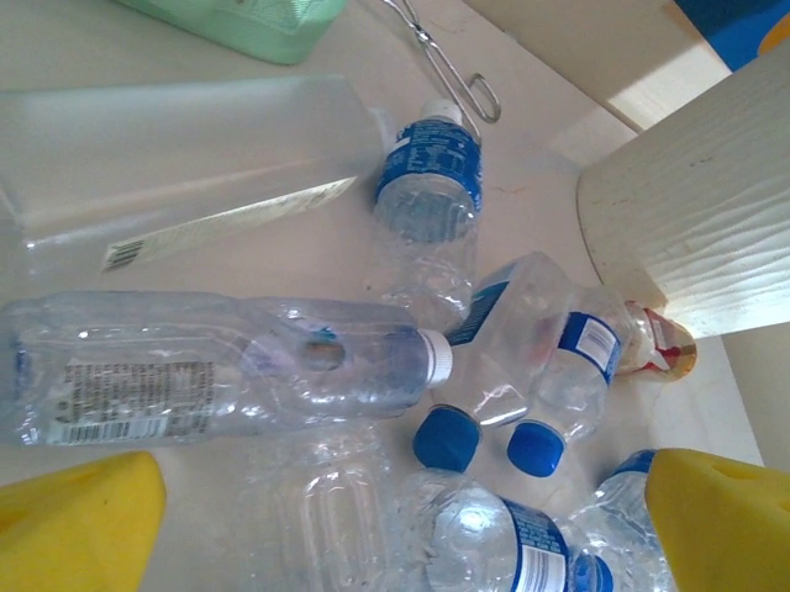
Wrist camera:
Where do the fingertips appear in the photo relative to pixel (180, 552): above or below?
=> Above.
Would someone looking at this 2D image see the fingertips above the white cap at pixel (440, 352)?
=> No.
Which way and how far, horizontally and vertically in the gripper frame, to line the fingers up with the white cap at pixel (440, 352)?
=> Right by 2.0cm and down by 6.0cm.
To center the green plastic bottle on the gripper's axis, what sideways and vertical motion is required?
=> Left by 6.9cm and up by 8.9cm.
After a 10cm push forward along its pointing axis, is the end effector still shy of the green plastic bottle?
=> Yes.
